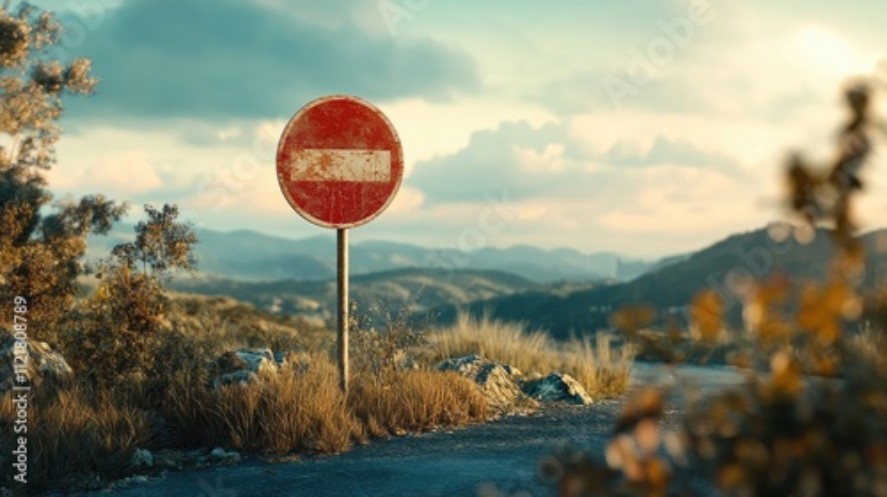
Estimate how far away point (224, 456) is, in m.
9.08
